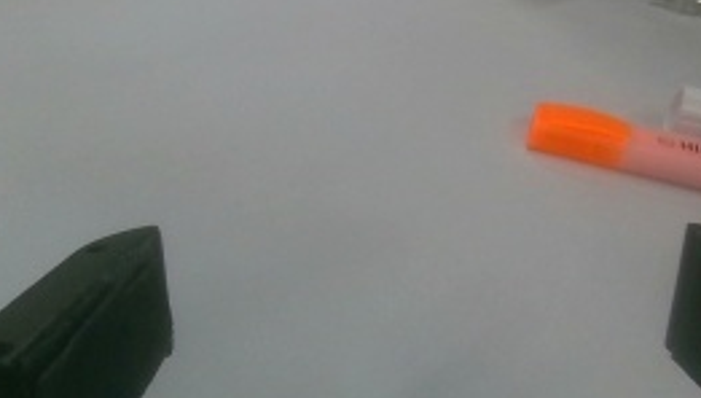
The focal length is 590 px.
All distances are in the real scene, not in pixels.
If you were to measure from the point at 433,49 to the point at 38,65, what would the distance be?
0.199 m

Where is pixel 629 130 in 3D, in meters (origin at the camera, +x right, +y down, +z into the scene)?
(0.120, -0.029, 0.249)

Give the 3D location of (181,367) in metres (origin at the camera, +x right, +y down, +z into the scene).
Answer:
(-0.049, 0.049, 0.168)

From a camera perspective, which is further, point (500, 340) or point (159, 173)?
point (159, 173)

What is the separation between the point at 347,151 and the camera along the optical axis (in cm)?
24.9

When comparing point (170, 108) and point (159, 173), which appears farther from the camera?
point (170, 108)

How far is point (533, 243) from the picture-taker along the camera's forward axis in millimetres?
215

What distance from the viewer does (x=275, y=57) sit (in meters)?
0.303

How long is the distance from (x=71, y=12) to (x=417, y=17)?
0.195m

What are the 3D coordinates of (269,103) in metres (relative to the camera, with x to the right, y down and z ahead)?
(-0.037, -0.044, 0.271)

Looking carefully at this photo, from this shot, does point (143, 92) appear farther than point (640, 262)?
Yes

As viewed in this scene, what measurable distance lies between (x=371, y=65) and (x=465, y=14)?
91mm

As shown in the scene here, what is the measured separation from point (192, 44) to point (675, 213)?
24.3 cm

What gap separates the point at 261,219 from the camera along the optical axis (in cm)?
21.5

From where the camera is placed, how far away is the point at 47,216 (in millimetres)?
209

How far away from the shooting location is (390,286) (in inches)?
7.69

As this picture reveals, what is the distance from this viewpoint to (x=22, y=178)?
8.79 inches

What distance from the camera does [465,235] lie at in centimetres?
21.6

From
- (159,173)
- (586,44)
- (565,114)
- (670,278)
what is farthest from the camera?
(586,44)

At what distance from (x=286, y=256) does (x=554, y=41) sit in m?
0.226

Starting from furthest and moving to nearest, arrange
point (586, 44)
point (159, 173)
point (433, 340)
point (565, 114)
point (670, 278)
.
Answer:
point (586, 44) > point (565, 114) > point (159, 173) > point (670, 278) > point (433, 340)

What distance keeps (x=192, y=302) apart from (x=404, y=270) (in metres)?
0.071

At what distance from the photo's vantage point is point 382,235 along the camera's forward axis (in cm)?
21.3
